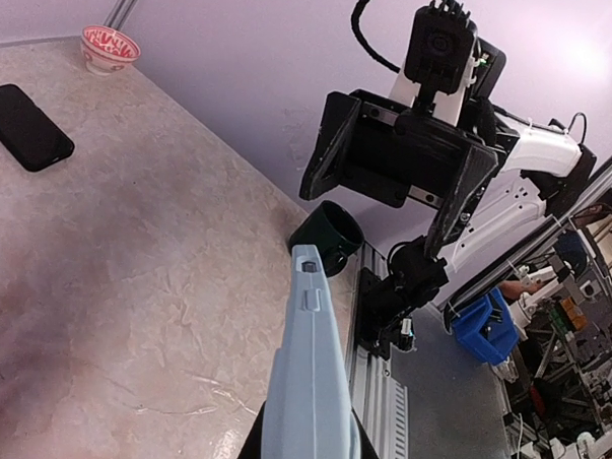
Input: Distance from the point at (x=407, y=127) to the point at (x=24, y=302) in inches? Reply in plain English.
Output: The direct distance between the point at (x=24, y=302) and the point at (x=407, y=127) works out to 12.4 in.
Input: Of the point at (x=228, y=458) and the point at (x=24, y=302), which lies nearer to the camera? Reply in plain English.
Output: In this photo, of the point at (x=228, y=458) and the point at (x=24, y=302), the one closer to the camera is the point at (x=24, y=302).
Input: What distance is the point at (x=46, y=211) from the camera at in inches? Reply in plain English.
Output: In this image, the depth of the point at (x=46, y=211) is roughly 11.4 in.
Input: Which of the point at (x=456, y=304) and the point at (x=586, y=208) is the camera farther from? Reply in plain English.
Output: Of the pair the point at (x=456, y=304) and the point at (x=586, y=208), the one farther out is the point at (x=456, y=304).
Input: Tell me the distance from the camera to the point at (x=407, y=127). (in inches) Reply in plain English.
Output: The distance from the camera to the point at (x=407, y=127) is 8.3 in.
